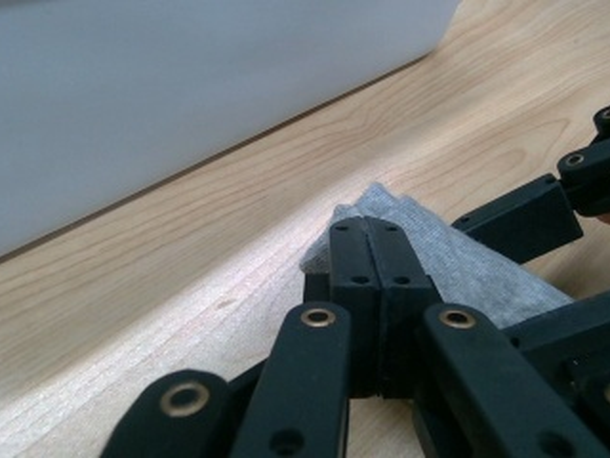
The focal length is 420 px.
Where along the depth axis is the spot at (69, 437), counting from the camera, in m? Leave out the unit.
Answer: 0.106
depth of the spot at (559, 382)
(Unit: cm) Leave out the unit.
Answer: 8.2
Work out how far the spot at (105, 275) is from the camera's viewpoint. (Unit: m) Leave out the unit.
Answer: 0.134
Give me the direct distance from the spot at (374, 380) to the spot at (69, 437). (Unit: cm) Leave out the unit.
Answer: 8.1
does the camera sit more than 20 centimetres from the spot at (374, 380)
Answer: No
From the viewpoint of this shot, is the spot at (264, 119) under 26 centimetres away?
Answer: Yes
